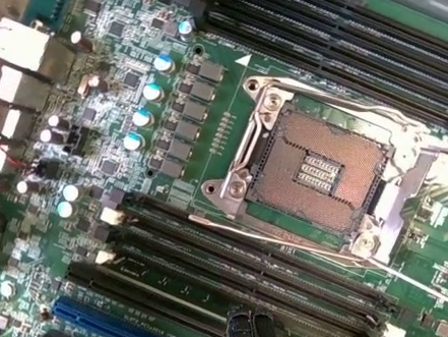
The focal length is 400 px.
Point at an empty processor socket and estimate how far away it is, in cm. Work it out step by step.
Location: (317, 170)
Opposite edges: (264, 151), (372, 195)
Span in the image = √((372 - 264)² + (195 - 151)²) = 117 px
True span ≈ 5.8 cm
Depth = focal length · true span / span in the image = 400 · 5.8 / 117 = 19.8 cm
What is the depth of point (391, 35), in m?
0.192
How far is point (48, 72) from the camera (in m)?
0.188
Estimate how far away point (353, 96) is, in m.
0.198
